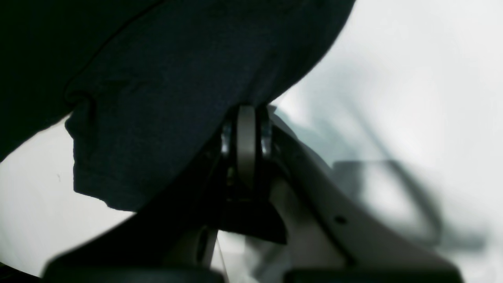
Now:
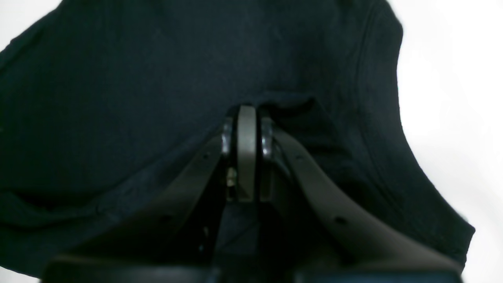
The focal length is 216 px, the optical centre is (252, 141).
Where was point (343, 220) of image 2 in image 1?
on the gripper
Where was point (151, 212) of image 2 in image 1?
on the gripper
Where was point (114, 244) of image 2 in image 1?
on the gripper
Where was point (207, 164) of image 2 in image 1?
on the gripper
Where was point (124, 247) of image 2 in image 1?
on the gripper
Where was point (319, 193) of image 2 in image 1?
on the gripper
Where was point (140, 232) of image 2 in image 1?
on the gripper
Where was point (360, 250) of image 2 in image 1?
on the gripper
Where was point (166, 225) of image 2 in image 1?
on the gripper
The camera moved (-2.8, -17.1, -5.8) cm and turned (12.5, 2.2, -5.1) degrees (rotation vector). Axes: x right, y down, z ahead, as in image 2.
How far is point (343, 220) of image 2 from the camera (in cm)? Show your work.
Match in image 1: it moves with the camera, so can't triangulate
Depth by eye: about 5.6 cm
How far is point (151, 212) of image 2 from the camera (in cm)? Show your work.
Match in image 1: it moves with the camera, so can't triangulate
Depth by eye: about 6.0 cm
